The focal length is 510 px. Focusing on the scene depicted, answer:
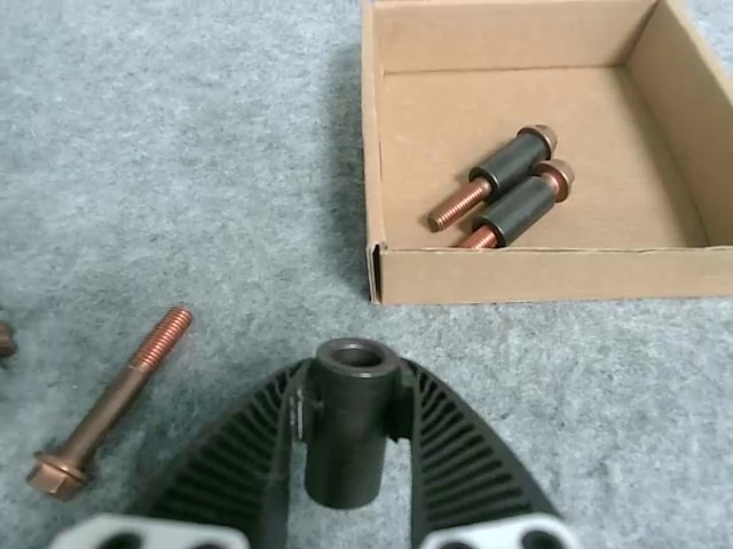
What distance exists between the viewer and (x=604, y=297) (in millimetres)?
203

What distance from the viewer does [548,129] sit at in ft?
0.770

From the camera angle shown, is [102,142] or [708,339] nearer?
[708,339]

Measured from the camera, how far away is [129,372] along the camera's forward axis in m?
0.182

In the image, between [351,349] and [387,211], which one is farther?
[387,211]

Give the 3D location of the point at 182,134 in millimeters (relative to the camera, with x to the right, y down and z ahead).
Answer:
(-99, -71, 260)

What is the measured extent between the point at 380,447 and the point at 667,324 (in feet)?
0.444

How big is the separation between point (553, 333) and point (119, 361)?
16.2 cm

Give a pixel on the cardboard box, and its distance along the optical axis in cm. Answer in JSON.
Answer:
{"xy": [538, 276], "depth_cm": 18.7}

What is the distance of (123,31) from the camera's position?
31.2cm

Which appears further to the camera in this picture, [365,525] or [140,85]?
[140,85]

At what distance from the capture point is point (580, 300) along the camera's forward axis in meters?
0.204

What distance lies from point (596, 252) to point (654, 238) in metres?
0.063

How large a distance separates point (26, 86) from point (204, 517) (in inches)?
11.82

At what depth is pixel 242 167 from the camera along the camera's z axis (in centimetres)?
24.7

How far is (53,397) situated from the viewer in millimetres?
184

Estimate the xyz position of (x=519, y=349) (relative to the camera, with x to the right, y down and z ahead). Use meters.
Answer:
(0.052, 0.028, 0.193)

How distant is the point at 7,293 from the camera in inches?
8.18
